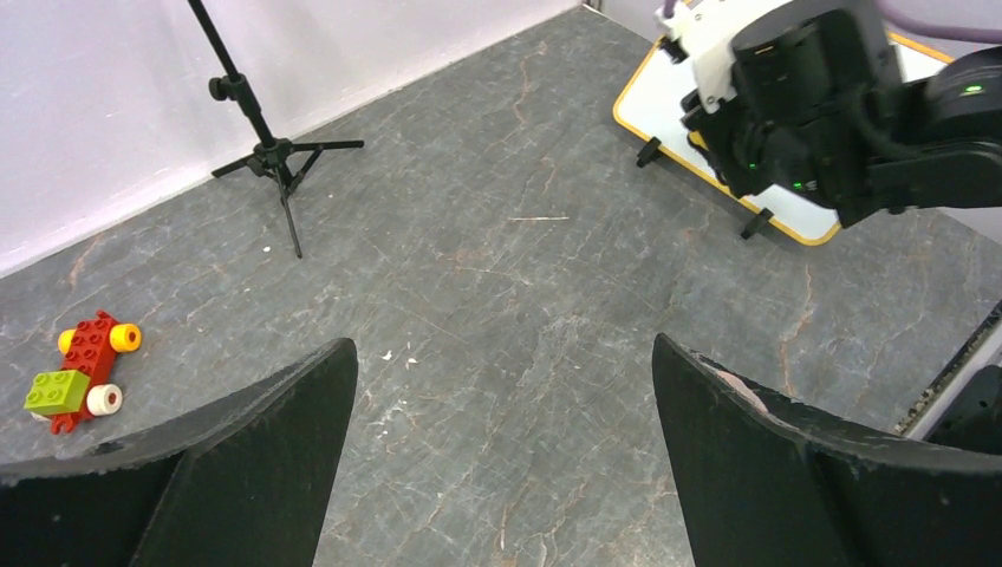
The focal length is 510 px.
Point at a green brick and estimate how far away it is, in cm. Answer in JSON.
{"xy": [57, 392], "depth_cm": 42.7}
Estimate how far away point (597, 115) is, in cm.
69.0
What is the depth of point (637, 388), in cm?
47.6
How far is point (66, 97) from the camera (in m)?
0.51
